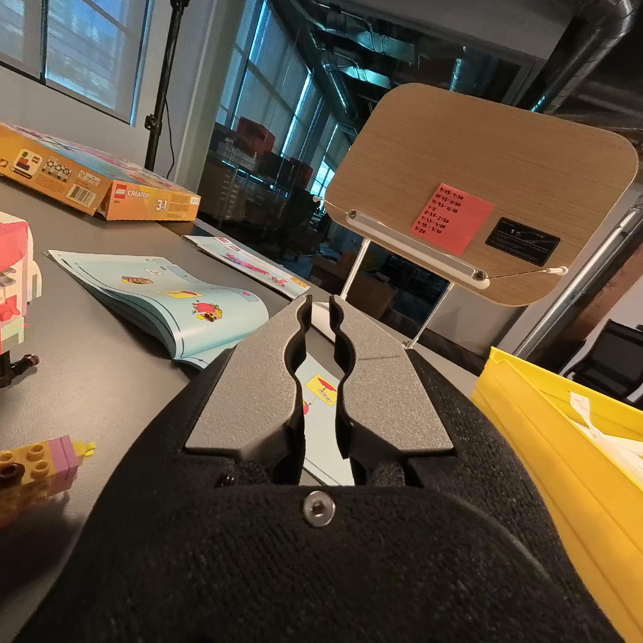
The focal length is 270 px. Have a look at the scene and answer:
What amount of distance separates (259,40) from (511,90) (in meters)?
3.20

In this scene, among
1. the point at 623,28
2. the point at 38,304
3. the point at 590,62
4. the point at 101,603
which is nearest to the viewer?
the point at 101,603

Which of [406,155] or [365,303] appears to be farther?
[365,303]

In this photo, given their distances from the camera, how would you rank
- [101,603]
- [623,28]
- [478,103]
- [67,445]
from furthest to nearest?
[623,28]
[478,103]
[67,445]
[101,603]

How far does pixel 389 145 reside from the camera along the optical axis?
0.41 m

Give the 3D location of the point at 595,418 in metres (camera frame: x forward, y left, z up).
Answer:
(0.317, -0.323, -0.114)

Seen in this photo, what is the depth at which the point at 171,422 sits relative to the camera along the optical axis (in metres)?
0.07

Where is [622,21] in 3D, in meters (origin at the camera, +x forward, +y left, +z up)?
(1.709, -1.906, 1.902)

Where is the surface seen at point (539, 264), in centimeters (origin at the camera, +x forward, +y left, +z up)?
(32.7, -26.3, 6.9)

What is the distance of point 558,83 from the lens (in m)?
2.23

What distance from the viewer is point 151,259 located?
0.36 metres

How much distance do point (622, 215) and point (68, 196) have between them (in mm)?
4699

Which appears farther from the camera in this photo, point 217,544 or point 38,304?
point 38,304

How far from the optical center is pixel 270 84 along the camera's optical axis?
4.07m

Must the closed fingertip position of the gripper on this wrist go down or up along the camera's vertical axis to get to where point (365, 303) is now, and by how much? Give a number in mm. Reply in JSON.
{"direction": "up", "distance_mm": 181}

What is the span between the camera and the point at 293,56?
4211mm

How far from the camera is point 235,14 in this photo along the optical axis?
2.77 meters

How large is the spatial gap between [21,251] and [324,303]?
41.5 centimetres

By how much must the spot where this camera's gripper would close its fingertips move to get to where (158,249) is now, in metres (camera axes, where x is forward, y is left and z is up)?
(0.250, 0.243, 0.094)

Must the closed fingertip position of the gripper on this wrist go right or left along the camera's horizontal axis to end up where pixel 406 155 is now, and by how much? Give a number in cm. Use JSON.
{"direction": "right", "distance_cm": 12.5}

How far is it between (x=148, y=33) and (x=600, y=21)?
11.813 feet

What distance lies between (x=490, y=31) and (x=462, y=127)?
8.926 ft

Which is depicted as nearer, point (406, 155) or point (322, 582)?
point (322, 582)

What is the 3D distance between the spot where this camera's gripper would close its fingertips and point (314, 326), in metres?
0.25

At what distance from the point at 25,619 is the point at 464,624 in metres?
0.14

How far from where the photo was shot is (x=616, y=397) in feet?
7.15

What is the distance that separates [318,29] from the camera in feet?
11.17
